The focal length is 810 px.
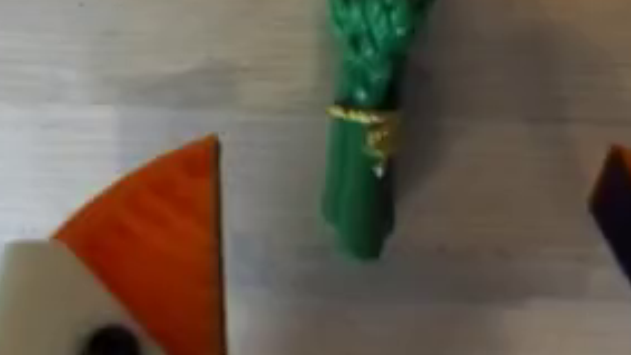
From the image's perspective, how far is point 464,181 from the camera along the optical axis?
29.4 cm

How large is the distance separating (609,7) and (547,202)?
0.225 ft

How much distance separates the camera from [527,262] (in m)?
0.30

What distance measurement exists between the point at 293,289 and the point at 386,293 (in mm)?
34

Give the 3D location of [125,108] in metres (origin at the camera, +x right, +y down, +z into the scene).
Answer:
(-0.066, -0.024, 0.278)

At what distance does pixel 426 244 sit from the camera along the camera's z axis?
29.7cm

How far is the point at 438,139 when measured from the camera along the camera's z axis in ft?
0.95

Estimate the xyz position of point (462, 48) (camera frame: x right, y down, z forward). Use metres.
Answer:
(0.049, -0.044, 0.286)

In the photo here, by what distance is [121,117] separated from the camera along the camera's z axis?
0.28 m

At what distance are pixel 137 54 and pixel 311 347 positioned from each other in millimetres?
123

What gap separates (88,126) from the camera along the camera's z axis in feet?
0.91

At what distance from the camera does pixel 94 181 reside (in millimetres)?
282

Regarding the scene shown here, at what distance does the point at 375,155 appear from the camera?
0.876ft

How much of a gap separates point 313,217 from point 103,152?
0.256 ft

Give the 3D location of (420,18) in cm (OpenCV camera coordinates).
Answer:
(3.2, -4.9, 26.0)

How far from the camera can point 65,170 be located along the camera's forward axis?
0.28 meters

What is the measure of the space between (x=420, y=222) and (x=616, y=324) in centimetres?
8.1

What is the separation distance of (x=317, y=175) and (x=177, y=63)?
63 mm
